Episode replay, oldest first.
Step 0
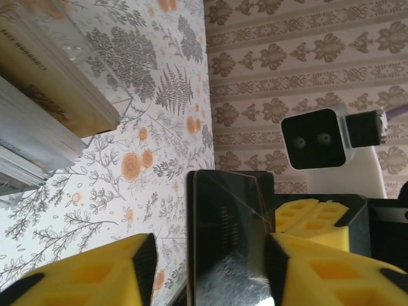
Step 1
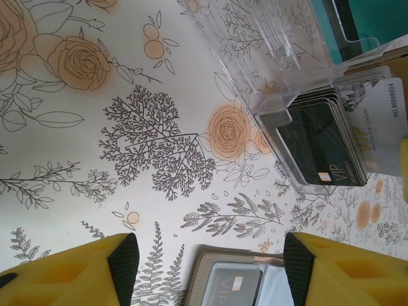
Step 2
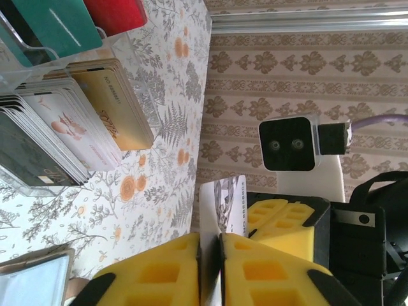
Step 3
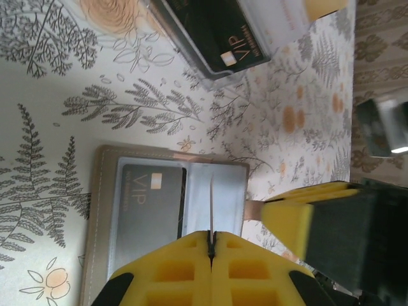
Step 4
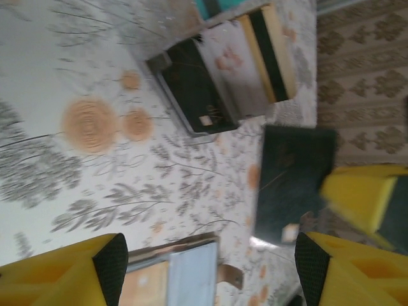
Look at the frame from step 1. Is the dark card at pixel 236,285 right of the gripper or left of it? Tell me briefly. Going by the photo, right.
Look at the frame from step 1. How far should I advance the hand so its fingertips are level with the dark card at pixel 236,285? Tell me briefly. 6.0 centimetres from the fingertips.
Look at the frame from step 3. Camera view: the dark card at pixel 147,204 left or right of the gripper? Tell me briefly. Left.
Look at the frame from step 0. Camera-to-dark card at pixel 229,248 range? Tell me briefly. Around 9.0 centimetres.
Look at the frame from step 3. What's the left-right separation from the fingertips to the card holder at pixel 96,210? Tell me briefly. 6.8 centimetres to the left or so.
